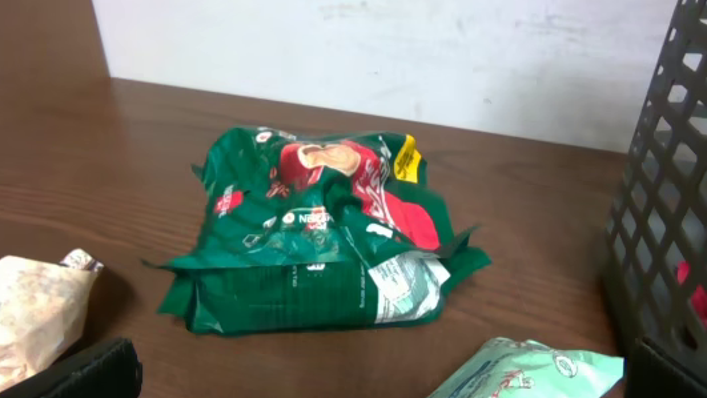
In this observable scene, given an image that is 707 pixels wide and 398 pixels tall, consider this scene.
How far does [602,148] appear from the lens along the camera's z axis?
58.5cm

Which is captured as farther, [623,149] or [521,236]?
[623,149]

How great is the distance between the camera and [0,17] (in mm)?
531

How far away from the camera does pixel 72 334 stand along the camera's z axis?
9.81 inches

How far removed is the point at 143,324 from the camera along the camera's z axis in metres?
0.302

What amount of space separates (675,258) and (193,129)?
1.717 feet

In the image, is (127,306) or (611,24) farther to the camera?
(611,24)

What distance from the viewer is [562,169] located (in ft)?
1.757

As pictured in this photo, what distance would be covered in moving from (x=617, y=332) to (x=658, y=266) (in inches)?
3.17

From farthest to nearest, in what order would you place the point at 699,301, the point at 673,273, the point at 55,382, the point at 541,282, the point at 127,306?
the point at 541,282 → the point at 127,306 → the point at 673,273 → the point at 699,301 → the point at 55,382

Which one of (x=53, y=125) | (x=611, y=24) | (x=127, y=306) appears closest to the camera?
(x=127, y=306)

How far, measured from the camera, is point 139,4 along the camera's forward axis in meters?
0.642

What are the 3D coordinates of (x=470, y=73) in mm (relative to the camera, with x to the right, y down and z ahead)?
(155, -166, 578)

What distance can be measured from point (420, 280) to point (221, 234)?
13.9cm

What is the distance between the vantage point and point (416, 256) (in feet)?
0.999

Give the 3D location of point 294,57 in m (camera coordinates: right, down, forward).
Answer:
(-0.084, -0.203, 0.626)

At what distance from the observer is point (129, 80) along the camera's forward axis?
2.320ft

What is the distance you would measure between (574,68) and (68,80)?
27.86 inches

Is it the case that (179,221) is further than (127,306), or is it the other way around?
(179,221)

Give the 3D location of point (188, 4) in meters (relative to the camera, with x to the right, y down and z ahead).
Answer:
(-0.238, -0.280, 0.624)

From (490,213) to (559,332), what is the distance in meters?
0.152

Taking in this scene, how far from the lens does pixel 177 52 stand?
0.667 meters

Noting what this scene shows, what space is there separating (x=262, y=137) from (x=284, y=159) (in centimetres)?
5.0
